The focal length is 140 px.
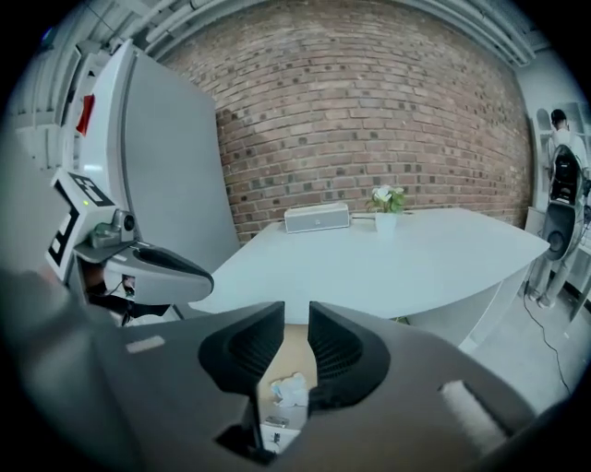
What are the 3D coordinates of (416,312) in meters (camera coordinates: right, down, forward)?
(0.184, 0.121, 0.161)

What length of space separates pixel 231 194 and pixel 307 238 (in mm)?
553

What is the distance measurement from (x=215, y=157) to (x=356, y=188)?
2.361ft

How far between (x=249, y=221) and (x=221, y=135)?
1.731ft

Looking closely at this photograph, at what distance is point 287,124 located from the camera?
585 mm

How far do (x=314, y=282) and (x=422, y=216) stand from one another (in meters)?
0.628

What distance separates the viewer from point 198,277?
0.112 metres

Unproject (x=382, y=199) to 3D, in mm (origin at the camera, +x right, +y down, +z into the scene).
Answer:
(251, -105, 367)

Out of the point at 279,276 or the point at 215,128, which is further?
the point at 215,128

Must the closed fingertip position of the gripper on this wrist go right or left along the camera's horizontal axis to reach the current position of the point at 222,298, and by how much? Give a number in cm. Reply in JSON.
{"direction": "left", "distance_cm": 14.3}

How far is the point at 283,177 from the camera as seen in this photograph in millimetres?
681

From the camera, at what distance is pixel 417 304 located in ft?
0.540

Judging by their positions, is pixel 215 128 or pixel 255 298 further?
pixel 215 128

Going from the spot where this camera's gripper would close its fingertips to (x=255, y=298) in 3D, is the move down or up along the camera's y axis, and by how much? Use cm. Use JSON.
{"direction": "down", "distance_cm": 6.4}

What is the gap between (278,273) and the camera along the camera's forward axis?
1.011 ft

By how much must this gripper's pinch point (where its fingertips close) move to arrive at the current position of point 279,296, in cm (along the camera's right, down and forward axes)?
(-2.6, 5.8, 13.4)

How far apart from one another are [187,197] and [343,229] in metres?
0.577

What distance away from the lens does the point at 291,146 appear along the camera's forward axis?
622 mm

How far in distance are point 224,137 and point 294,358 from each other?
1.014 m

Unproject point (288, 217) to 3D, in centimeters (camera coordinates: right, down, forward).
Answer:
(-3.3, -6.8, 51.9)

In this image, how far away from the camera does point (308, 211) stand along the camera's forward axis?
524 mm

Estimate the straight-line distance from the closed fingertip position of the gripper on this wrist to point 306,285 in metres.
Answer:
0.160

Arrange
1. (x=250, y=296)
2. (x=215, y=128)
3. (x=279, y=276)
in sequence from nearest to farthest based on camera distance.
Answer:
(x=250, y=296), (x=279, y=276), (x=215, y=128)

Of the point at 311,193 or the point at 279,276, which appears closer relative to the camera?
the point at 279,276

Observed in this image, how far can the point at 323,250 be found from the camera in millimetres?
378

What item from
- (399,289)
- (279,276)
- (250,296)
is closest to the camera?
(399,289)

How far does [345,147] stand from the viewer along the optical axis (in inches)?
23.32
